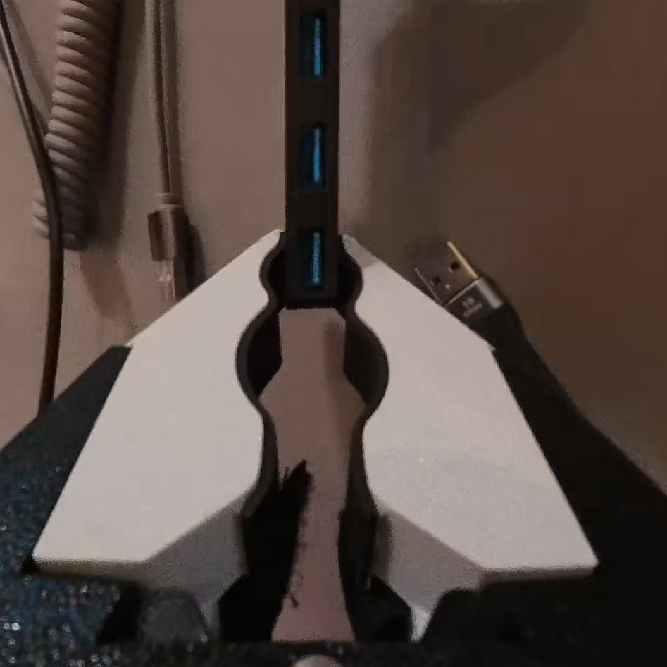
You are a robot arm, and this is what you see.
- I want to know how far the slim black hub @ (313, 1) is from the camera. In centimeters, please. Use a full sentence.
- The slim black hub @ (313, 1) is at a depth of 10.2 cm.
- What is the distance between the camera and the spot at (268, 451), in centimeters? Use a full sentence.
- The distance from the camera to the spot at (268, 451) is 7.8 cm.
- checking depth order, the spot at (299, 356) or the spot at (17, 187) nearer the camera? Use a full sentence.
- When the spot at (299, 356) and the spot at (17, 187) are compared by distance to the camera, the closer is the spot at (299, 356).
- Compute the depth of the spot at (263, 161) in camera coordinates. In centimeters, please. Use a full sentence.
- The z-distance from the camera to the spot at (263, 161) is 16.9 cm.
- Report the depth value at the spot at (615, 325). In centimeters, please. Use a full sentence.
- The camera's distance to the spot at (615, 325) comes out to 14.0 cm.
